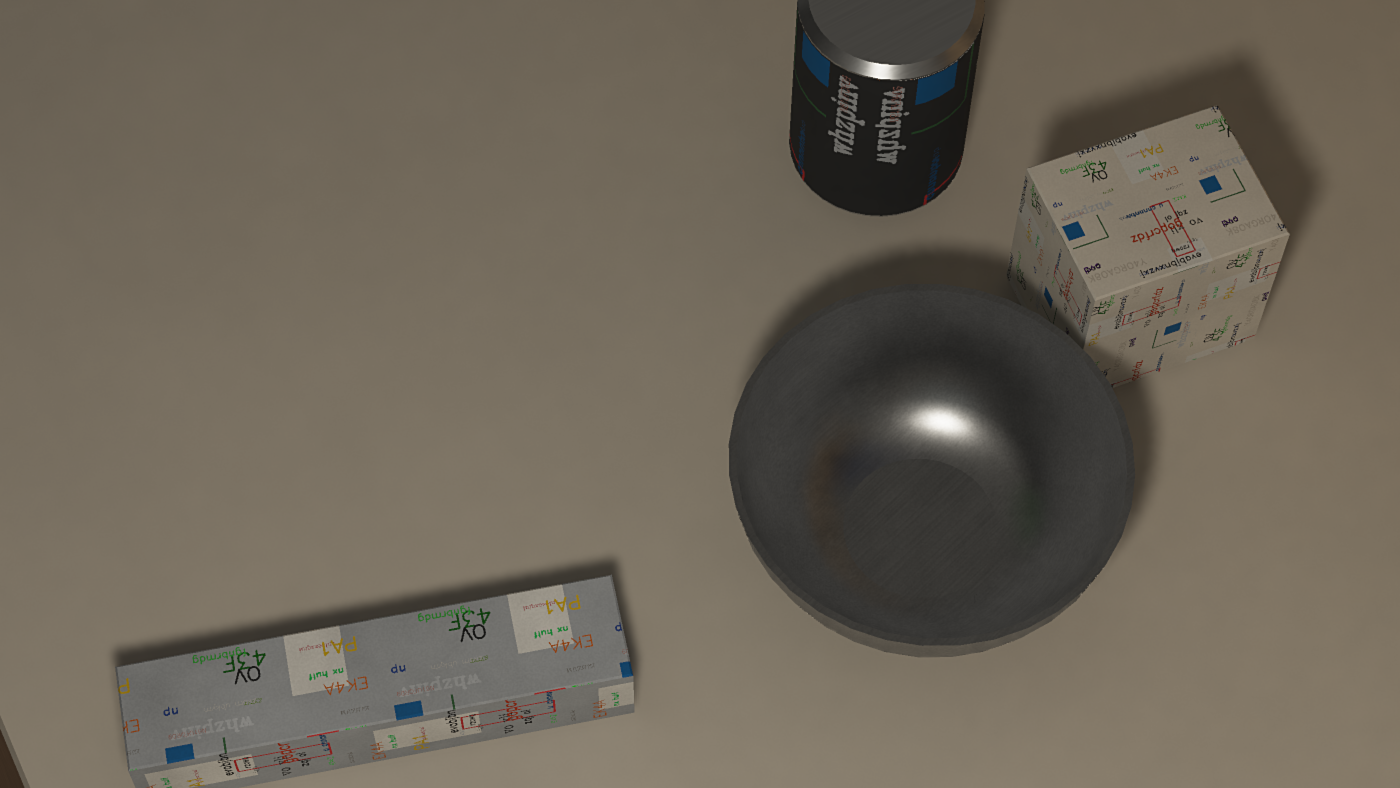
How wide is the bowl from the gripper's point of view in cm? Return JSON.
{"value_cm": 15.3}
